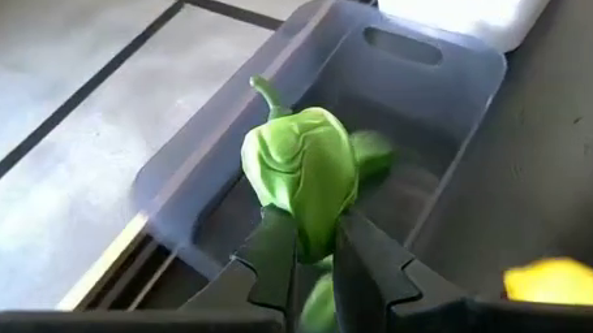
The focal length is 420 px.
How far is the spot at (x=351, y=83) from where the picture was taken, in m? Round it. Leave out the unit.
0.34
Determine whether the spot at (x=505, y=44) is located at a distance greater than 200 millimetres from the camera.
yes
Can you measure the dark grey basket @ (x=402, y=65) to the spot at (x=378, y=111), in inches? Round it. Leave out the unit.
2
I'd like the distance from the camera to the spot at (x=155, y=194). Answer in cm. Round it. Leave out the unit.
22
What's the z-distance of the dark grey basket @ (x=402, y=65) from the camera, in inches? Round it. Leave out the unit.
14
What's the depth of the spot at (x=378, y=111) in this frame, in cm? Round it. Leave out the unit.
32
